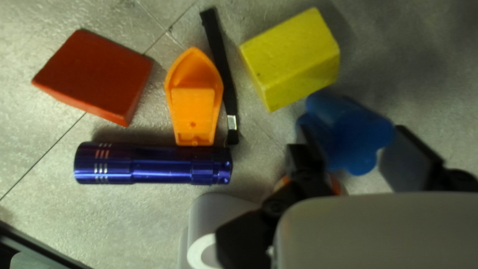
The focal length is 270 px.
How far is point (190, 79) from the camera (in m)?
0.134
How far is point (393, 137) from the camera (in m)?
0.145
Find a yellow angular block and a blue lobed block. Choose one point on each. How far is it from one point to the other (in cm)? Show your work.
Yellow angular block: pixel (294, 57), depth ≈ 12.2 cm
Blue lobed block: pixel (348, 131), depth ≈ 13.7 cm
Offset across the image ≈ 4.6 cm
Depth offset = 13.7 - 12.2 = 1.5 cm
Total distance = √(offset across the image² + depth offset²) = √(4.6² + 1.5²) = 4.8 cm
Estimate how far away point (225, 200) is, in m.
0.187
